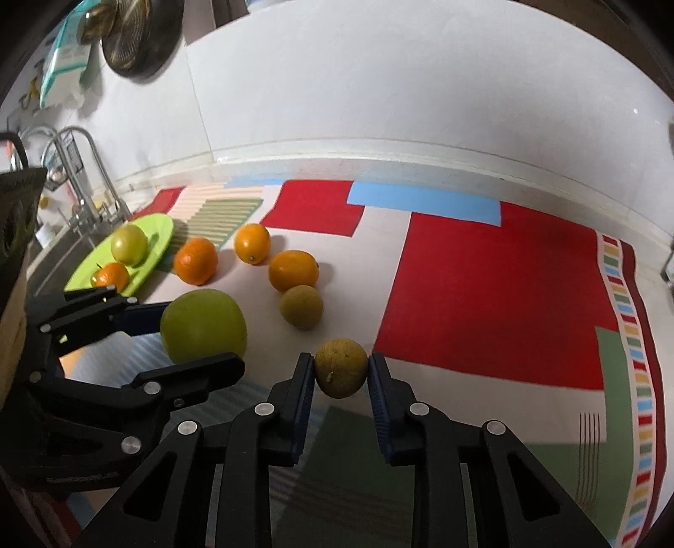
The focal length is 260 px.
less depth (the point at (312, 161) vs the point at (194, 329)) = point at (194, 329)
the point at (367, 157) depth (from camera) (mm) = 255
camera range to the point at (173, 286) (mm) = 210
